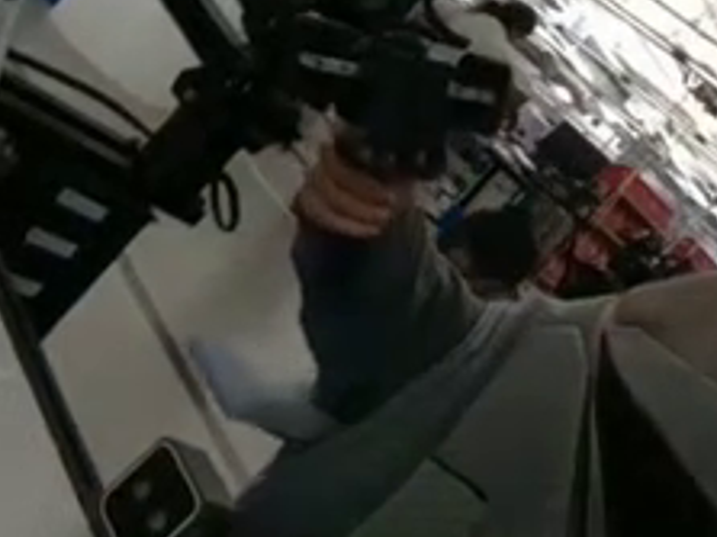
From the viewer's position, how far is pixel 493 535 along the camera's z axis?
6.4cm

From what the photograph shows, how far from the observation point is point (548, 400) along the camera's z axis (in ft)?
0.278

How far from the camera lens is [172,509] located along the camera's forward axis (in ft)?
1.876

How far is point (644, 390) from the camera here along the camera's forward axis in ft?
0.282

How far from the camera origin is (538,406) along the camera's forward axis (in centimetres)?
8.3
